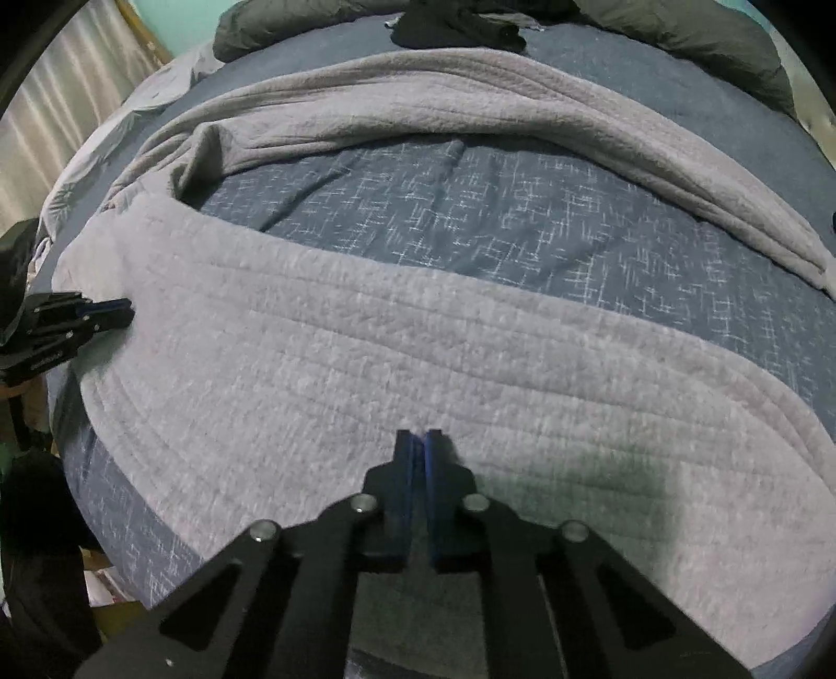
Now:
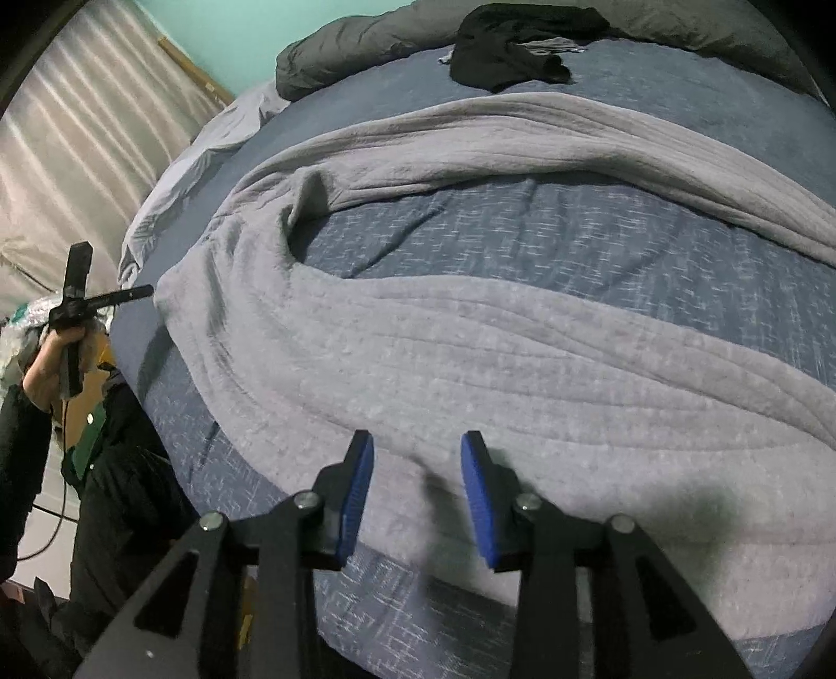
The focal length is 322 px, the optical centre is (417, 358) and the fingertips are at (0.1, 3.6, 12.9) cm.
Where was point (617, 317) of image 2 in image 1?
[564, 304]
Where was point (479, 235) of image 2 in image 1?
[384, 203]
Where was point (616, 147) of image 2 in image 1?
[572, 111]
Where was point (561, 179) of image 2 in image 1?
[498, 143]
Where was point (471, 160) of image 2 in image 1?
[387, 114]
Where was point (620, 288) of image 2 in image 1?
[564, 279]
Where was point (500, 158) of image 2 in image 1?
[424, 113]
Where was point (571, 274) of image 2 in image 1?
[499, 258]
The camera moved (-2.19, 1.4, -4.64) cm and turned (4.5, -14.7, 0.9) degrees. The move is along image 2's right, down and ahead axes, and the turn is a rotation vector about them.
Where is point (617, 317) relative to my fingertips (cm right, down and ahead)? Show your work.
Same point in image 1: (564, 304)
Lens distortion: too large to triangulate
Estimated depth ≈ 13.8 cm
Right of the camera ≈ 10.0 cm
Down from the camera ≈ -2.1 cm
From the fingertips = (right, down, depth) − fingertips = (10.0, -2.1, 13.8) − (0.1, 3.6, 12.9) = (9.9, -5.7, 0.9) cm
Between the fingers? no
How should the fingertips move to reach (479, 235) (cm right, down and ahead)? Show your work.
Same point in image 1: (384, 203)
Lens distortion: too large to triangulate
Estimated depth ≈ 22.2 cm
Right of the camera ≈ 4.5 cm
Down from the camera ≈ -9.1 cm
From the fingertips = (right, down, depth) − fingertips = (4.5, -9.1, 22.2) − (0.1, 3.6, 12.9) = (4.4, -12.7, 9.3) cm
Between the fingers? no
